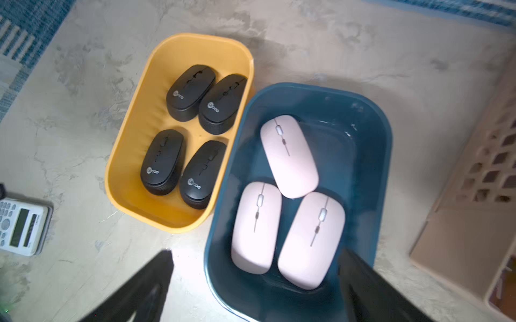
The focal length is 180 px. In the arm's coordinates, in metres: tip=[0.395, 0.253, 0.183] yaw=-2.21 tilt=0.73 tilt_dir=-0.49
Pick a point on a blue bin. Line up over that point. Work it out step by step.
Blue bin: pixel (344, 124)
Spot straight below the gripper: (270, 232)
Offset right in the image ~ 0.104 m
Offset up in the image ~ 0.132 m
Image right, in the arm's axes = (cos(yaw), sin(yaw)) = (cos(-2.21), sin(-2.21)) = (-0.597, -0.803)
Image up, in the arm's axes = (-sin(yaw), cos(yaw)) = (0.803, -0.597)
Move = offset right * image right + offset up * image up = 0.104 * (-0.597, -0.803) + 0.132 * (0.803, -0.597) = (0.044, -0.162) m
New position = tip + move = (0.395, 0.253) + (0.044, -0.162) = (0.439, 0.091) m
Distance to move = sqrt(0.044**2 + (-0.162)**2) = 0.168 m
Lined up to begin with (within 0.02 m)? 0.168 >= 0.02, so no
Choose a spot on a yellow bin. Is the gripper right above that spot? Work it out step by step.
Yellow bin: pixel (183, 50)
Spot straight below the gripper: (270, 232)
Offset right in the image ~ -0.128 m
Offset up in the image ~ 0.246 m
Image right, in the arm's axes = (cos(yaw), sin(yaw)) = (cos(-2.21), sin(-2.21)) = (-0.597, -0.803)
Image up, in the arm's axes = (-sin(yaw), cos(yaw)) = (0.803, -0.597)
Move = offset right * image right + offset up * image up = -0.128 * (-0.597, -0.803) + 0.246 * (0.803, -0.597) = (0.274, -0.044) m
New position = tip + move = (0.395, 0.253) + (0.274, -0.044) = (0.669, 0.209) m
Distance to move = sqrt(0.274**2 + (-0.044)**2) = 0.278 m
Lined up (within 0.02 m)? 0.278 >= 0.02, so no
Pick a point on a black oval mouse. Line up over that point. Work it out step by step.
Black oval mouse: pixel (201, 170)
Spot straight below the gripper: (270, 232)
Offset right in the image ~ -0.094 m
Offset up in the image ~ 0.075 m
Image right, in the arm's axes = (cos(yaw), sin(yaw)) = (cos(-2.21), sin(-2.21)) = (-0.597, -0.803)
Image up, in the arm's axes = (-sin(yaw), cos(yaw)) = (0.803, -0.597)
Move = offset right * image right + offset up * image up = -0.094 * (-0.597, -0.803) + 0.075 * (0.803, -0.597) = (0.116, 0.031) m
New position = tip + move = (0.395, 0.253) + (0.116, 0.031) = (0.511, 0.284) m
Distance to move = sqrt(0.116**2 + 0.031**2) = 0.120 m
Lined up to begin with (within 0.02 m)? 0.120 >= 0.02, so no
